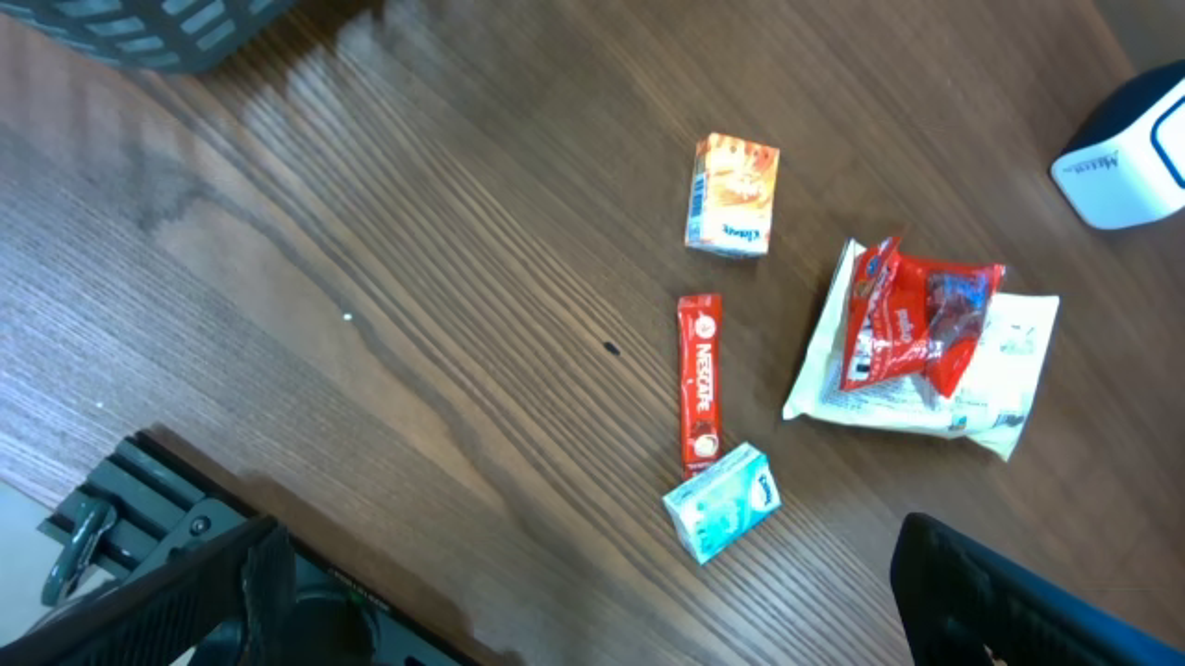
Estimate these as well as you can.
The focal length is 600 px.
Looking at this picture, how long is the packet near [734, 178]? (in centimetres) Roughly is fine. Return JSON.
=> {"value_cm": 8}
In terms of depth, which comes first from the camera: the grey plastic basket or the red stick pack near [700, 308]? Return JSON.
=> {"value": "grey plastic basket"}
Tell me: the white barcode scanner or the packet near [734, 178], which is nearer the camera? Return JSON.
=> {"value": "packet"}
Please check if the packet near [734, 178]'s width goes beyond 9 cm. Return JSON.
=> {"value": false}
